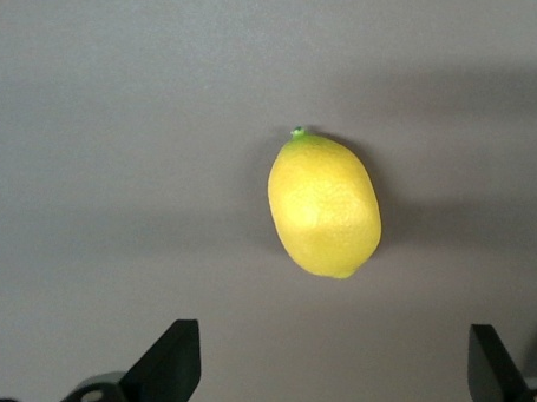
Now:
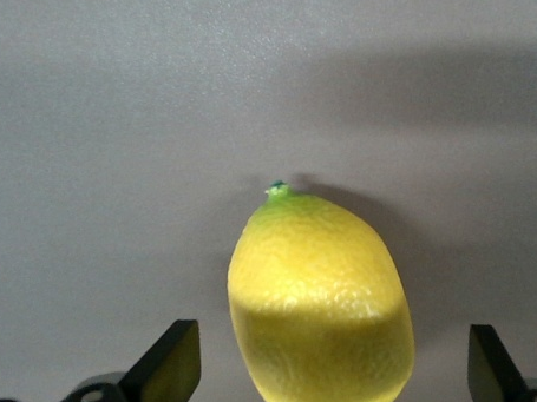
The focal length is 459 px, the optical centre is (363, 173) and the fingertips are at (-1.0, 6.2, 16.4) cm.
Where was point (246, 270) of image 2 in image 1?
[281, 175]
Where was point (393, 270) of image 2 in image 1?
[369, 181]
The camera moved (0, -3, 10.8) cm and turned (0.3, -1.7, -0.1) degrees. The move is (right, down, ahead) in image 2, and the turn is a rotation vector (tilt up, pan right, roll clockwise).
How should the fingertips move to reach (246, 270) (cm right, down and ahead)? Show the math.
Match in image 1: (281, 175)
Lens distortion: small
With the camera's turn undone = (281, 175) rotated by (-0.3, 1.7, 0.1) degrees = (295, 177)
Parallax in y = 177 - 270 = -93 px
Pixels from centre = 177 - 173 = 4 px
Depth = (focal length * move down - pixels from centre * move ahead) / parallax = (459 * (-3) - 4 * 10.8) / (-93) = (-1377 - 43.2) / (-93) = -1420.2 / (-93) = 15.3 cm
Right of the camera = (x - centre x) * depth / focal length = (246 - 363) * 15.3 / 459 = -3.9 cm
Down from the camera = (y - centre y) * depth / focal length = (270 - 173) * 15.3 / 459 = 3.2 cm
Offset = (right, down, depth) - fingertips = (-3.9, 3.2, 15.3) - (-1.0, 6.2, 16.4) = (-2.9, -3.0, -1.1) cm
If I closed now, would that point be between the fingertips? no
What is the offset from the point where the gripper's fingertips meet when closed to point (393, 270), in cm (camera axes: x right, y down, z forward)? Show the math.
Match in image 1: (369, 181)
Lens distortion: small
With the camera's turn undone = (369, 181) rotated by (-0.3, 1.7, 0.1) degrees = (383, 183)
Parallax in y = 183 - 270 = -87 px
Pixels from centre = 183 - 173 = 10 px
Depth = (focal length * move down - pixels from centre * move ahead) / parallax = (459 * (-3) - 10 * 10.8) / (-87) = (-1377 - 108) / (-87) = -1485 / (-87) = 17.1 cm
Right of the camera = (x - centre x) * depth / focal length = (393 - 363) * 17.1 / 459 = 1.1 cm
Down from the camera = (y - centre y) * depth / focal length = (270 - 173) * 17.1 / 459 = 3.6 cm
Offset = (right, down, depth) - fingertips = (1.1, 3.6, 17.1) - (-1.0, 6.2, 16.4) = (2.1, -2.6, 0.7) cm
If I closed now, would that point be between the fingertips? no
